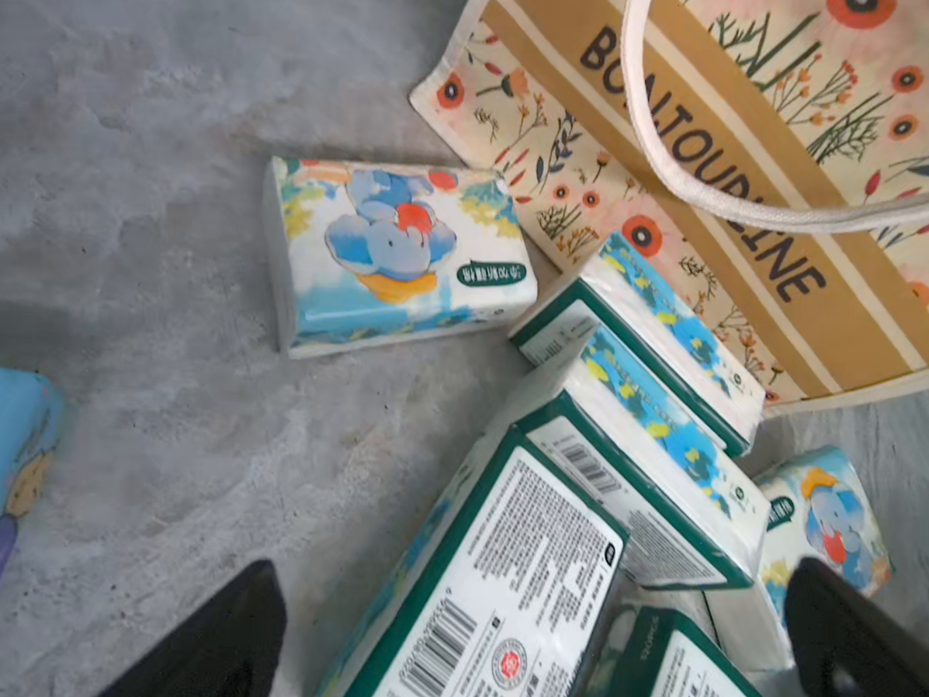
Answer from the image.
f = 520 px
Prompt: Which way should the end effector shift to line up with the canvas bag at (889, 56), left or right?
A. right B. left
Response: A. right

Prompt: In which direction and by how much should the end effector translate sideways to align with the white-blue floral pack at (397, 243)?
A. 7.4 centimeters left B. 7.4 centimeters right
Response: A. 7.4 centimeters left

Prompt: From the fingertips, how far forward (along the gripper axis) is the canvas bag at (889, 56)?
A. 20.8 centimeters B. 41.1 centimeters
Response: A. 20.8 centimeters

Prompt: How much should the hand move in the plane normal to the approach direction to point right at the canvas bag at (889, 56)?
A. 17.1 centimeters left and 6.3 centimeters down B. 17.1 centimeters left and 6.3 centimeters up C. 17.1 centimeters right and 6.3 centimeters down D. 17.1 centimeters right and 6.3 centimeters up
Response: D. 17.1 centimeters right and 6.3 centimeters up

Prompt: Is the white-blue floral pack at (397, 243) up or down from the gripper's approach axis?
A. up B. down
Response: B. down

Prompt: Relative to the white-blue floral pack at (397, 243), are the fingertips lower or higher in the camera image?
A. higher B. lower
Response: B. lower

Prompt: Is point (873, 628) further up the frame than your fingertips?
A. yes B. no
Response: B. no

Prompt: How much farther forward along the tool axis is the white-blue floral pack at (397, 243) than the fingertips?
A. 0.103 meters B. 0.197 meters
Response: B. 0.197 meters

